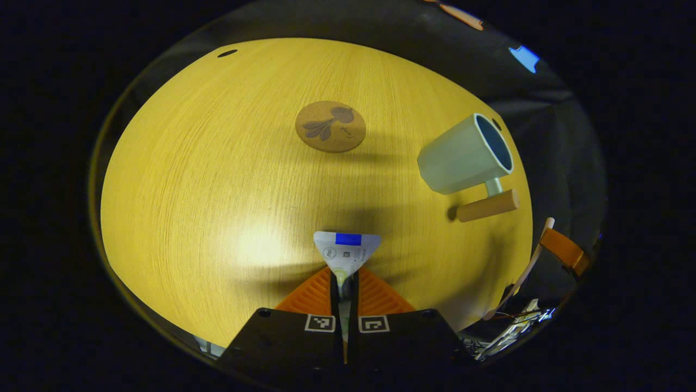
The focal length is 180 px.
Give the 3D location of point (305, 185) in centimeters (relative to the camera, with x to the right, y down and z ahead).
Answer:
(-4.3, -1.7, 17.2)

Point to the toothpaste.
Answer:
[346,253]

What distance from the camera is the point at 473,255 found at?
215 millimetres

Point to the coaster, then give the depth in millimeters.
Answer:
[330,126], 192 millimeters

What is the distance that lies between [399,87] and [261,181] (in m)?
0.30

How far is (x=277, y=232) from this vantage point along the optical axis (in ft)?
0.51

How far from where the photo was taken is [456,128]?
5.58 inches

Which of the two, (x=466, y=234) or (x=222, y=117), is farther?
(x=466, y=234)

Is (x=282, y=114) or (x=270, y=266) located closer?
(x=270, y=266)

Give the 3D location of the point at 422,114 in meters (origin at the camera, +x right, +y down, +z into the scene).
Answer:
(0.130, -0.171, 0.249)

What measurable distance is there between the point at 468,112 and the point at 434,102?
15.4 centimetres

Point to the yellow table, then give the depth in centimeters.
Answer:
[217,190], 14.5 centimeters

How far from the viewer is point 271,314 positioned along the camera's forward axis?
0.07 m

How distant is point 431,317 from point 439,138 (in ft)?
0.66

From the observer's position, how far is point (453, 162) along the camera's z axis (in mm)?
157

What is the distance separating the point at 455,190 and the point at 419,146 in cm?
8.9

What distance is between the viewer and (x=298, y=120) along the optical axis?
7.26 inches

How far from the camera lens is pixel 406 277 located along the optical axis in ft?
0.58

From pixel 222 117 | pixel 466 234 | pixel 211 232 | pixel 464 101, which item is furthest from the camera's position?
pixel 464 101

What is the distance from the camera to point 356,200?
0.600 ft
